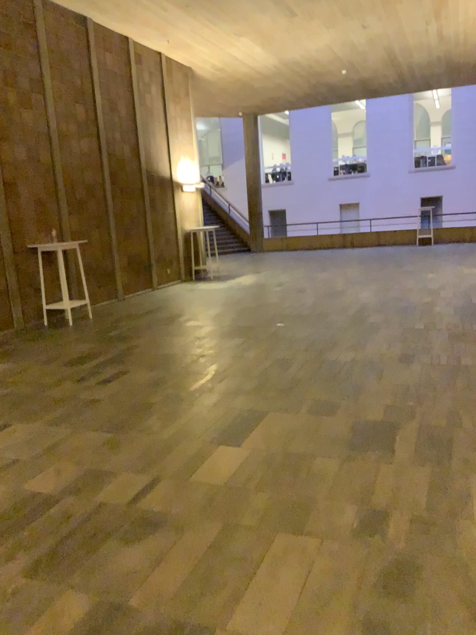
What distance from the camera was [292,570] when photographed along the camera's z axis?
6.93 feet

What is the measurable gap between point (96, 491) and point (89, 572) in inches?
27.0

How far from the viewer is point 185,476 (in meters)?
2.93

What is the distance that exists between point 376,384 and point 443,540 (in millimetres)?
1984

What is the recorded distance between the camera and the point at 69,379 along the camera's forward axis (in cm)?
490

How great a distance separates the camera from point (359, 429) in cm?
338

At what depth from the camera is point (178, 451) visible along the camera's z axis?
3.24 meters

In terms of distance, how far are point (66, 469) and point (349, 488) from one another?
64.4 inches

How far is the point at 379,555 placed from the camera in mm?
2164

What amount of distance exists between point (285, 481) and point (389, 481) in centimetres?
53

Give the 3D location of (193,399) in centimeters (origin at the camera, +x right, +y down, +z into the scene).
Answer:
(-34, 69, 413)

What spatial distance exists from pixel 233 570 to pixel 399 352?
126 inches

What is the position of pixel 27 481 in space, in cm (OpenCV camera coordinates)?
(-119, 97, 302)

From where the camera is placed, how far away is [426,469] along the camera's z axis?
112 inches

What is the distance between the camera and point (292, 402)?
3.93 meters

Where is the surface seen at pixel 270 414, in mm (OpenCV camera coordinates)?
(233, 727, 3721)

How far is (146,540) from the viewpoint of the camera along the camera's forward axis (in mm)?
2367
